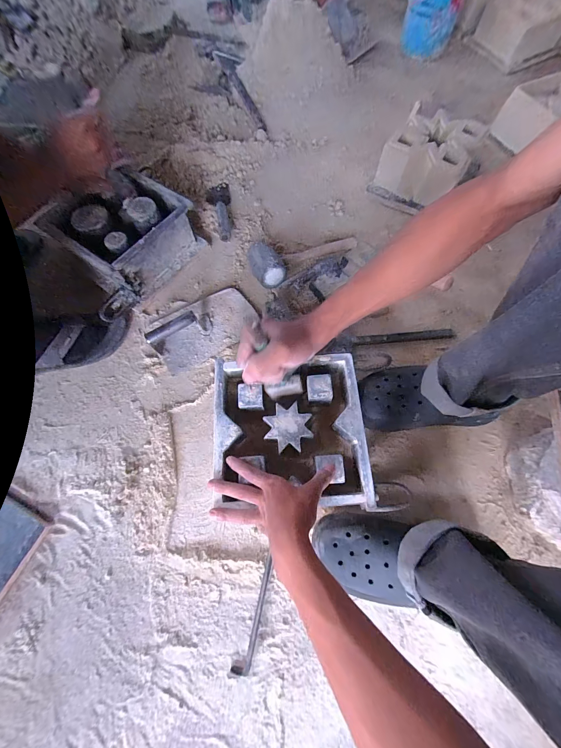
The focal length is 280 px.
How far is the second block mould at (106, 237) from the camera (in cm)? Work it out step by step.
Edges: (30, 279), (192, 209)
Physical size ≈ 39.9 cm
Size in pixels = √((192 − 30)² + (279 − 209)²) = 176 px
Depth = focal length × physical size / size in pixels = 280 × 39.9 / 176 = 63.5 cm
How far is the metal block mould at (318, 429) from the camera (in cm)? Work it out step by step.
Edges: (213, 431), (365, 431)
Physical size ≈ 24.9 cm
Size in pixels = 365 − 213 = 152 px
Depth = focal length × physical size / size in pixels = 280 × 24.9 / 152 = 45.9 cm
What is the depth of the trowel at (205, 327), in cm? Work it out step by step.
Edges: (156, 352), (255, 309)
Physical size ≈ 23.1 cm
Size in pixels = √((255 − 156)² + (352 − 309)²) = 108 px
Depth = focal length × physical size / size in pixels = 280 × 23.1 / 108 = 59.9 cm
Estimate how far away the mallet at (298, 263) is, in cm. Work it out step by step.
Edges: (247, 253), (354, 248)
Physical size ≈ 26.8 cm
Size in pixels = √((354 − 247)² + (253 − 248)²) = 107 px
Depth = focal length × physical size / size in pixels = 280 × 26.8 / 107 = 70.1 cm
